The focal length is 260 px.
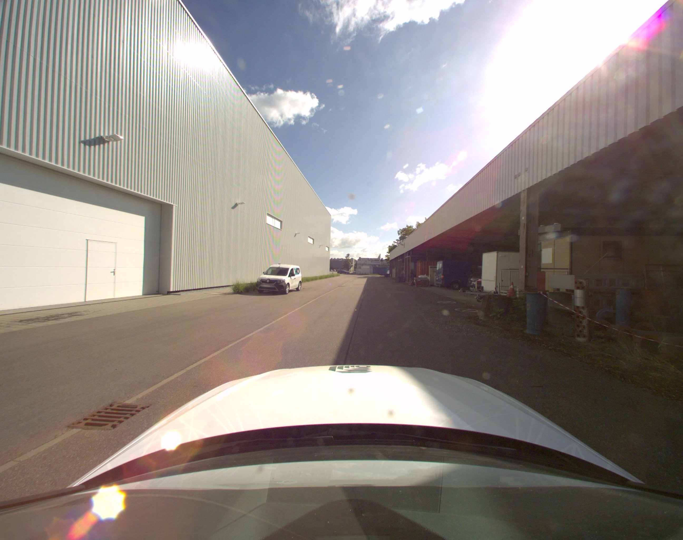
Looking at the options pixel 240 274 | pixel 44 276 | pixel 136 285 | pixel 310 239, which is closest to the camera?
pixel 44 276

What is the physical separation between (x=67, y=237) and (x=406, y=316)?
39.1 feet

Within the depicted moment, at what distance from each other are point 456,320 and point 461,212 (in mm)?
7236

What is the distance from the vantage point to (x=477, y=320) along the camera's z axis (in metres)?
7.39

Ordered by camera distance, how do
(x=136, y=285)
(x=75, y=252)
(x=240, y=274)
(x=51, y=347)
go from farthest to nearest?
(x=240, y=274) > (x=136, y=285) > (x=75, y=252) > (x=51, y=347)

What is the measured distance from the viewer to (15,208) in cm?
751

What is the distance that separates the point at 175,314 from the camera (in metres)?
8.06

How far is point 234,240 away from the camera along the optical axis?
18306 millimetres

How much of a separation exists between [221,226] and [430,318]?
47.7 ft

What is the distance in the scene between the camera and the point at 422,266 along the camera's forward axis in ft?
90.1

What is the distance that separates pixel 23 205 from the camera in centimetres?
768

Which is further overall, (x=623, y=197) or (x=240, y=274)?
(x=240, y=274)

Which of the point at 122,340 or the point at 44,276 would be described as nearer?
the point at 122,340

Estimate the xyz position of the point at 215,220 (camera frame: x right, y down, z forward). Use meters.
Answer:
(-8.23, -2.95, 16.03)

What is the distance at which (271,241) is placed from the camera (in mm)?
25139

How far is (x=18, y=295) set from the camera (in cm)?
763

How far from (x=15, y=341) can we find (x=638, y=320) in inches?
502

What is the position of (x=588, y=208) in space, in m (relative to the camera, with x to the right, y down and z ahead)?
(13.17, -3.21, 13.91)

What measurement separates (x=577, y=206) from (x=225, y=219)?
820 inches

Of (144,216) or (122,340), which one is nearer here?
(122,340)

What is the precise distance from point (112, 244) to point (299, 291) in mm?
9854

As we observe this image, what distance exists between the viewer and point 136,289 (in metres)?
11.5

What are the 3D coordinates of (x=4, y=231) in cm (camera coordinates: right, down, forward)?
(-977, -103, 732)
